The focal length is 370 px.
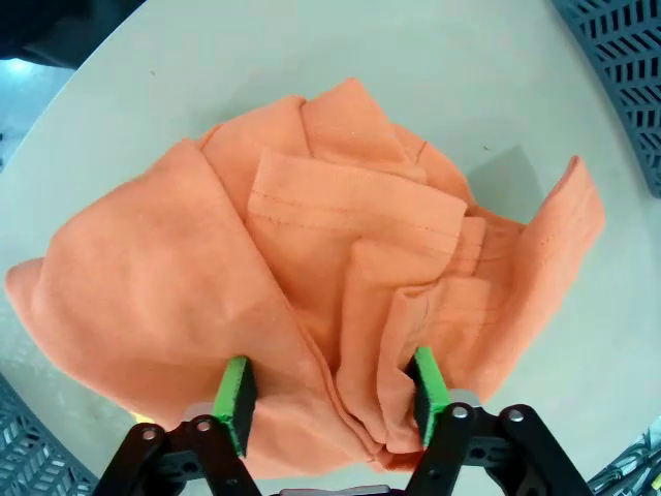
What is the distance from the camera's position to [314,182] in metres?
0.116

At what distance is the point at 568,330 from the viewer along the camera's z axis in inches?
9.38

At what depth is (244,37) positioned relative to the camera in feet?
0.619

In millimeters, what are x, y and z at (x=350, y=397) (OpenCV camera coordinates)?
(8, 52, 124)

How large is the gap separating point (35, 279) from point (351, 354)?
0.401 feet

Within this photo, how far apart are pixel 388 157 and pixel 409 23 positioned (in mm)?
123

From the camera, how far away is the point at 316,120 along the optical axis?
0.121 meters

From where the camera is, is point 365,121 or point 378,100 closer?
point 365,121

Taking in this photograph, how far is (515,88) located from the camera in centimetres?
19.7

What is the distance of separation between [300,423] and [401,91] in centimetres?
17.9

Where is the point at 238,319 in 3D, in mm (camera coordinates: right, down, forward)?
(-30, 23, 120)

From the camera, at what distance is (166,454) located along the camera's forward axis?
84 millimetres

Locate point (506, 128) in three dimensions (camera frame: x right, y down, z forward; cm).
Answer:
(10.9, -7.4, 20.4)

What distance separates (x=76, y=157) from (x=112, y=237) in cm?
14.2

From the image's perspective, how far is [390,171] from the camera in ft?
0.402

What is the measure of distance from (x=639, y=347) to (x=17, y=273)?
43.8 cm

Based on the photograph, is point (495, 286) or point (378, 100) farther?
point (378, 100)

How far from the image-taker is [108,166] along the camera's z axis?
0.669 feet

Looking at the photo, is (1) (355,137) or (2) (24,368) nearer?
(1) (355,137)

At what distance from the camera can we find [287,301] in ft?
0.400

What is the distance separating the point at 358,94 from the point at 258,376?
0.348ft

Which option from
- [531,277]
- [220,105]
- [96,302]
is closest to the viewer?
[96,302]

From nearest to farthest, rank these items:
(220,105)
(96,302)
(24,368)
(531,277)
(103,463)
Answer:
1. (96,302)
2. (531,277)
3. (220,105)
4. (24,368)
5. (103,463)
